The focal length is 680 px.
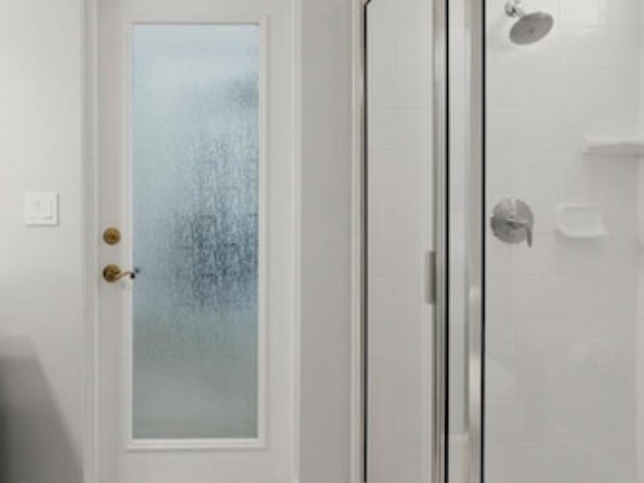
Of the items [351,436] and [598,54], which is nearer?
[598,54]

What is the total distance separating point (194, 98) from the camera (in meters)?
2.55

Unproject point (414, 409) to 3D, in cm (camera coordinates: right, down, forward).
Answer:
(25, 45, 197)

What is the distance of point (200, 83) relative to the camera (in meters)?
2.55

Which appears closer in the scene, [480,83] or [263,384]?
[480,83]

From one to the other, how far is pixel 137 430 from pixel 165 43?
4.97 feet

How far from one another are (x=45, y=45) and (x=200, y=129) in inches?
25.7

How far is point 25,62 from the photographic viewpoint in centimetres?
232

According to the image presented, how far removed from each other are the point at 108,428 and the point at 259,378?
24.4 inches

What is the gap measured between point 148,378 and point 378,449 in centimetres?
91

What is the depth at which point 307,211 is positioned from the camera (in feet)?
8.31

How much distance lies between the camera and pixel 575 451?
1.55m

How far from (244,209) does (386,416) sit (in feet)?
3.00

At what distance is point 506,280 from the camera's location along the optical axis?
1509 millimetres

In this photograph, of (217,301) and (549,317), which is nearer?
(549,317)

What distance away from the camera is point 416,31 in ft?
5.97

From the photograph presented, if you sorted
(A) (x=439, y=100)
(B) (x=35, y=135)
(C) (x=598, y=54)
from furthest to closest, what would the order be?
(B) (x=35, y=135)
(A) (x=439, y=100)
(C) (x=598, y=54)

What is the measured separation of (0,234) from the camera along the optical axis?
7.78ft

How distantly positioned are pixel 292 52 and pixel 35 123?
1.00 metres

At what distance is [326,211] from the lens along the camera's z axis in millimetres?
2543

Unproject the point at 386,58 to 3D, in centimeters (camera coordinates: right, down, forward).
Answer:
(20, -58, 214)

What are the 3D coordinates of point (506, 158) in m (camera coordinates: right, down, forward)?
(0.38, -0.18, 1.47)

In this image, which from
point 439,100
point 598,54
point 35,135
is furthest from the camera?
point 35,135
